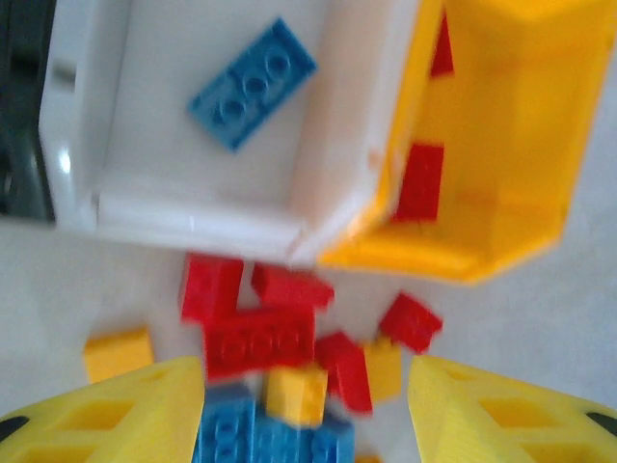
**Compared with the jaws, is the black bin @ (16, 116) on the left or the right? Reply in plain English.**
Relative to the gripper, the black bin @ (16, 116) is on the left.

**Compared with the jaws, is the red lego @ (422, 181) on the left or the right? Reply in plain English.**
Relative to the gripper, the red lego @ (422, 181) is on the right.

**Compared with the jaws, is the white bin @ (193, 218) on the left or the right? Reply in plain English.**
Relative to the gripper, the white bin @ (193, 218) is on the left.

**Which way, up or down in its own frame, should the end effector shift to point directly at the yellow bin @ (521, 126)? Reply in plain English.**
In the gripper's own frame, pointing straight at the yellow bin @ (521, 126) requires the gripper to move up.

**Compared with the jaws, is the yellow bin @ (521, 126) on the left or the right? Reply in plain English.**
Relative to the gripper, the yellow bin @ (521, 126) is on the right.

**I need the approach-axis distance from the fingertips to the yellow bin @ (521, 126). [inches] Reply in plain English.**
The gripper's remaining advance to be level with the yellow bin @ (521, 126) is 6.4 in.

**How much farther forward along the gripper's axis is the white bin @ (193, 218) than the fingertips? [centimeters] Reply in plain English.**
Along the gripper's pointing direction, the white bin @ (193, 218) lies ahead of the fingertips by 8.7 cm.

